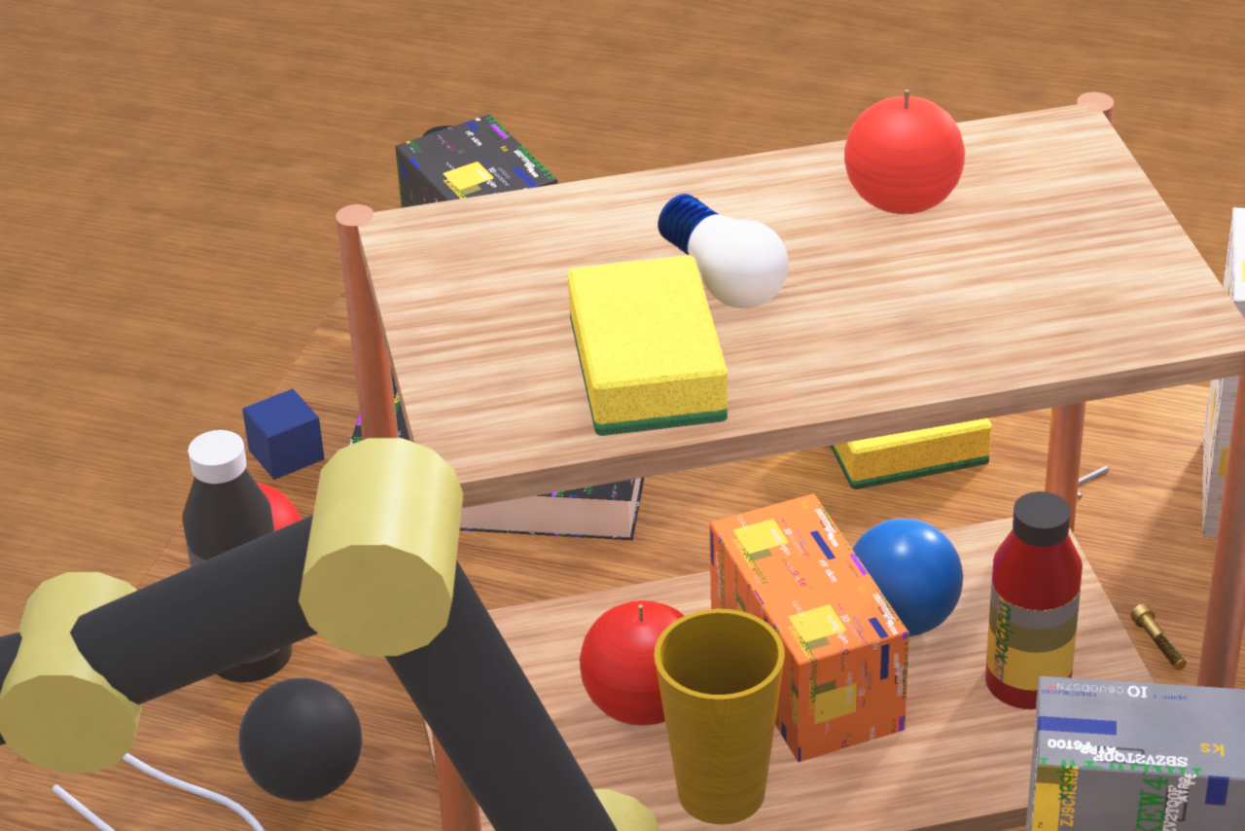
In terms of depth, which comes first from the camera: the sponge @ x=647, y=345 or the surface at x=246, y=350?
The sponge @ x=647, y=345
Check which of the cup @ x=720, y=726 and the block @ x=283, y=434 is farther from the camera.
The block
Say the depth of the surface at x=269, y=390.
Approx. 10 feet
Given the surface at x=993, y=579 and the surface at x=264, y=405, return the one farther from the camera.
The surface at x=264, y=405
